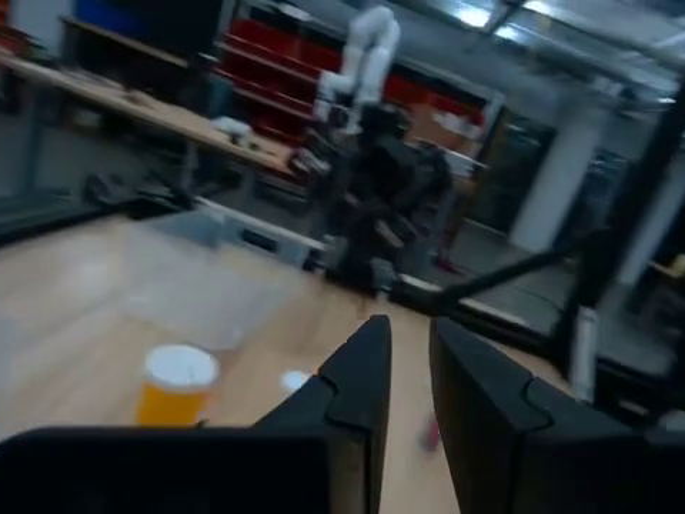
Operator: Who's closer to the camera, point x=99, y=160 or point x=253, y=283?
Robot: point x=253, y=283
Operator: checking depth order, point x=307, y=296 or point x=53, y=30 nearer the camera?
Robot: point x=307, y=296
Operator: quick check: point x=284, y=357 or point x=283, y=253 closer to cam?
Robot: point x=284, y=357
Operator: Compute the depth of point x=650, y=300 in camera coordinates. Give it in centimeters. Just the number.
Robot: 431.9
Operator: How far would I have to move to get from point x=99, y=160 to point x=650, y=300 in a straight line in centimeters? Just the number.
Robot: 512.5
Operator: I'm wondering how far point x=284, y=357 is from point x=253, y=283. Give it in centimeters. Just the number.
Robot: 17.3
